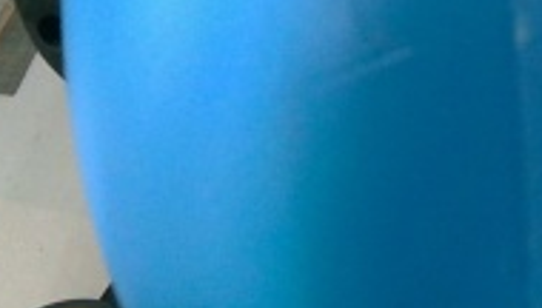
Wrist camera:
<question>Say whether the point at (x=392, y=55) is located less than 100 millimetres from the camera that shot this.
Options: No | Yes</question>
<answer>Yes</answer>
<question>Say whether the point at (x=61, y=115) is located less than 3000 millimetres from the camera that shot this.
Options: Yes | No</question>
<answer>Yes</answer>
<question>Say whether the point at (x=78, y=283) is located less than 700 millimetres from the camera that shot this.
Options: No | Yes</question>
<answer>No</answer>
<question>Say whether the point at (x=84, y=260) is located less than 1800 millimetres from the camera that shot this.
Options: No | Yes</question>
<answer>Yes</answer>
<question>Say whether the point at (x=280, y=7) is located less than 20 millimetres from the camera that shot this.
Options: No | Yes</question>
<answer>No</answer>
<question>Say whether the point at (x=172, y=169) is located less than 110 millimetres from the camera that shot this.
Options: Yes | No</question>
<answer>Yes</answer>
